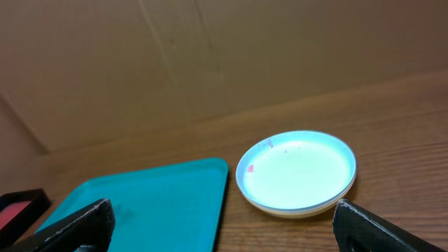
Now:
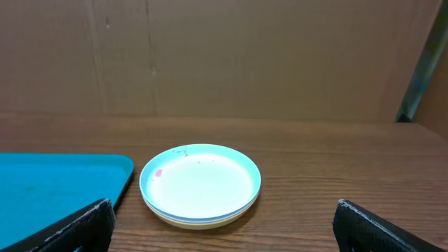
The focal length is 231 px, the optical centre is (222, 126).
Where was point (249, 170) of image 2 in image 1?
[339, 151]
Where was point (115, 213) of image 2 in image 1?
[224, 210]
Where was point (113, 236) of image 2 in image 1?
[225, 230]
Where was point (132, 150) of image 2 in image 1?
[221, 150]
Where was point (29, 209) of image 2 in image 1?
[160, 213]
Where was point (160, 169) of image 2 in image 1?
[251, 164]
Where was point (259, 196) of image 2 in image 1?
[358, 177]
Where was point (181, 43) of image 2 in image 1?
[240, 39]
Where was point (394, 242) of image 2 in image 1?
on the gripper
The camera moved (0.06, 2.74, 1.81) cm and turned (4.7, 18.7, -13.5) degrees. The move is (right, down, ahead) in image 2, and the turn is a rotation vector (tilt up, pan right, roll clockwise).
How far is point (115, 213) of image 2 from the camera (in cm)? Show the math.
In image 1: (224, 210)
Lens distortion: small
With the camera's turn undone = (224, 210) rotated by (-4.7, -18.7, 13.5) degrees = (120, 227)
Parallax in y = 227 − 213 = 14 px
Pixels from centre = 227 − 126 = 101 px
Depth = (focal length × move down − pixels from centre × move ahead) / parallax = (231 × 2.74 − 101 × 1.81) / 14 = (632.94 − 182.81) / 14 = 450.13 / 14 = 32.2 cm
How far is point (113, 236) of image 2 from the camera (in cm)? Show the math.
In image 1: (225, 230)
Lens distortion: small
With the camera's turn undone = (225, 230) rotated by (-4.7, -18.7, 13.5) degrees = (116, 250)
Parallax in y = 250 − 236 = 14 px
Pixels from centre = 250 − 126 = 124 px
Depth = (focal length × move down − pixels from centre × move ahead) / parallax = (231 × 2.74 − 124 × 1.81) / 14 = (632.94 − 224.44) / 14 = 408.5 / 14 = 29.2 cm
